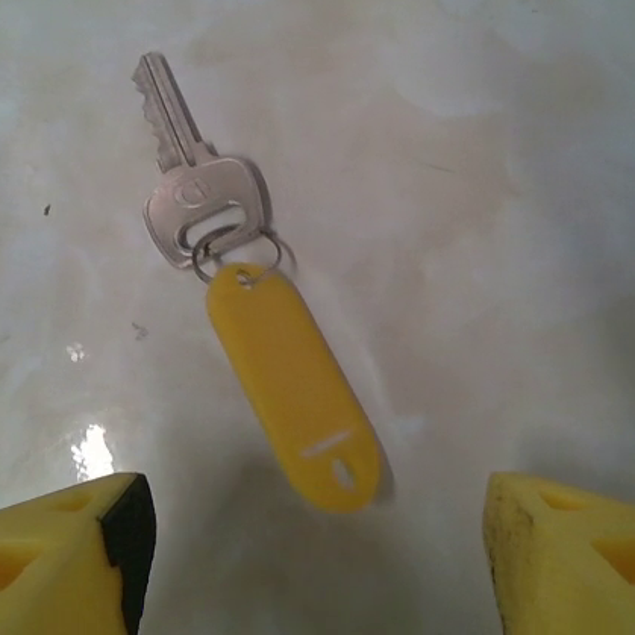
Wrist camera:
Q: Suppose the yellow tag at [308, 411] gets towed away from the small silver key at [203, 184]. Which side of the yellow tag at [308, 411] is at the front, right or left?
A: right
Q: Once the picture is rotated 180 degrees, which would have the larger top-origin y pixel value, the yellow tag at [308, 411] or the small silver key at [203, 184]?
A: the small silver key
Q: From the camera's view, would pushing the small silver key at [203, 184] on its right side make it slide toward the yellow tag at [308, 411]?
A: no
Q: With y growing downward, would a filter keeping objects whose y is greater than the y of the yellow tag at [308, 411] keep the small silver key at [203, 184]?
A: no
